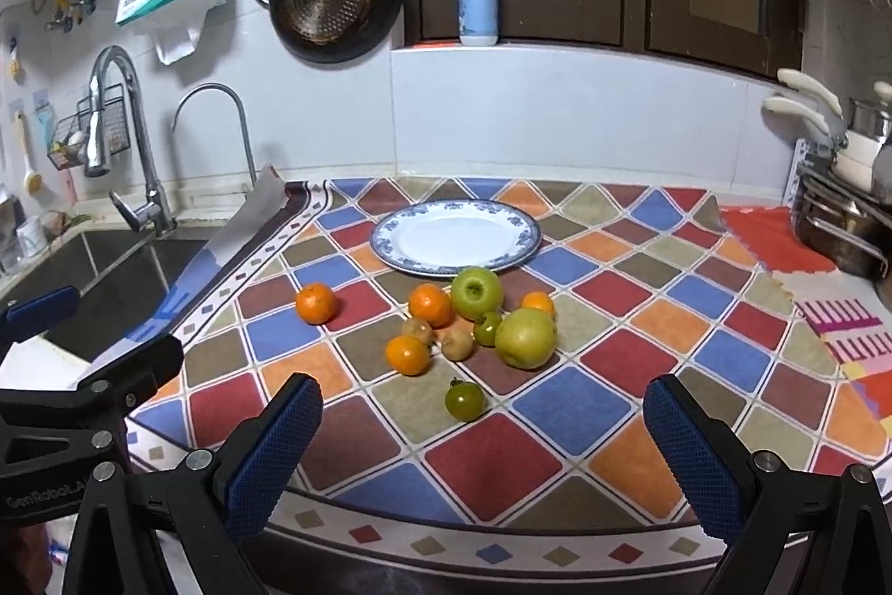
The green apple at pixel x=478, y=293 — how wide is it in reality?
4.7 centimeters

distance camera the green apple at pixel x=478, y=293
35.5 centimeters

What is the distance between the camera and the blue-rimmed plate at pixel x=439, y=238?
52.1 centimeters

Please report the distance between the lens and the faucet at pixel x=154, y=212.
56.9 centimeters

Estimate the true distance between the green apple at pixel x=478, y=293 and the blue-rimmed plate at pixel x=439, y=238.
18.4 centimeters

